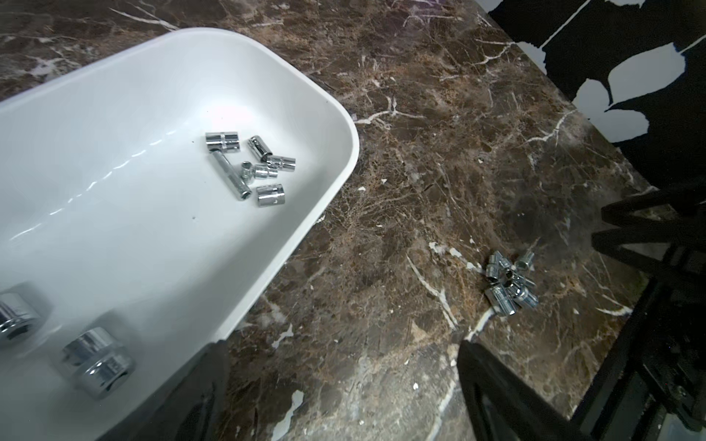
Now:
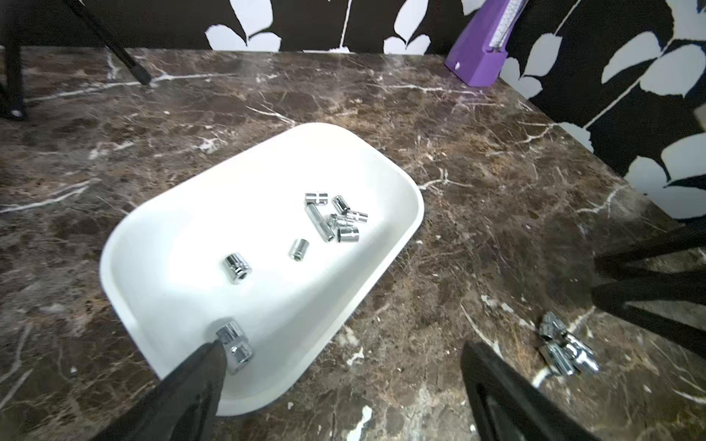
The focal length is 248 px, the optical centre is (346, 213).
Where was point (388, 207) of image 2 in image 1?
[320, 148]
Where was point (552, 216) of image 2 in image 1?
[504, 147]
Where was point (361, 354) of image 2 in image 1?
[290, 332]
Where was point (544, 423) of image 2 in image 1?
on the gripper
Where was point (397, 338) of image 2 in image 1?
[334, 306]
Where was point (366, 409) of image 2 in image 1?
[297, 394]
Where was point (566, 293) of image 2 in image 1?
[513, 228]
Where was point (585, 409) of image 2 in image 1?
[523, 342]
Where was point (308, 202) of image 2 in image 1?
[211, 148]
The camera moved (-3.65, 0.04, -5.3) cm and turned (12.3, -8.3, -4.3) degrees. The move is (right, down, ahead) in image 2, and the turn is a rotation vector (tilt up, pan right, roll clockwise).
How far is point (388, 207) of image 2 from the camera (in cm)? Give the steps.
Match in image 1: (320, 148)
Lens distortion: small
Without the rotation = (320, 148) rotated by (-12.3, 8.3, 4.3) degrees = (359, 202)
Parallax in x = 359 - 388 = -29 px
Pixels from centre = 359 - 346 = 13 px
Depth = (focal length * move right - pixels from centre * move ahead) / parallax = (248 * (-3.65) - 13 * (-5.3)) / (-29) = (-905.2 - (-68.9)) / (-29) = -836.3 / (-29) = 28.8 cm
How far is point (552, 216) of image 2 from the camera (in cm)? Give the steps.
Match in image 1: (504, 147)
Lens distortion: small
Without the rotation = (504, 147) rotated by (-12.3, 8.3, 4.3) degrees = (557, 212)
Parallax in x = 557 - 552 = 5 px, too small to triangulate
Depth ≈ 37.2 cm
